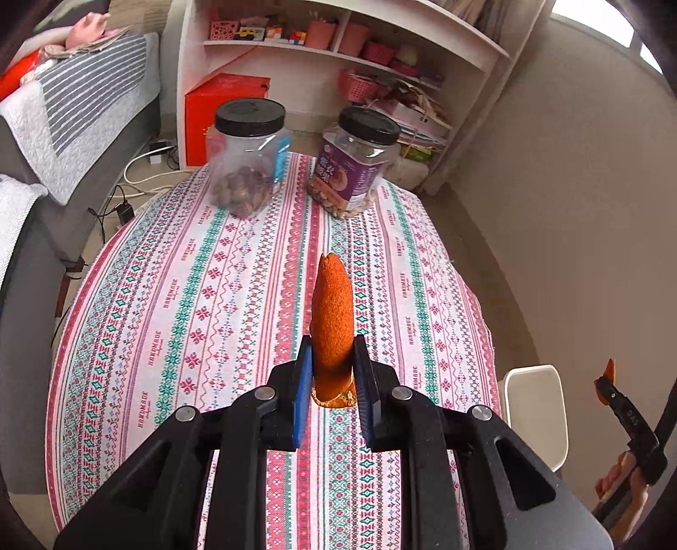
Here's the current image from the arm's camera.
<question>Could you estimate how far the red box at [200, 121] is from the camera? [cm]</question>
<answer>65.6 centimetres.</answer>
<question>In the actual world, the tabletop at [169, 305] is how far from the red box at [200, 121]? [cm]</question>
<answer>71.7 centimetres.</answer>
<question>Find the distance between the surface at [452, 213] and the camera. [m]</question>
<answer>1.003 metres.</answer>
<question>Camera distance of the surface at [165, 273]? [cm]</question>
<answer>28.4 centimetres.</answer>
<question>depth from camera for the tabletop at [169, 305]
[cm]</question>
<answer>26.4 centimetres.</answer>
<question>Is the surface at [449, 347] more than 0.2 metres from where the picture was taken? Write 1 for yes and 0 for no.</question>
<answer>1</answer>
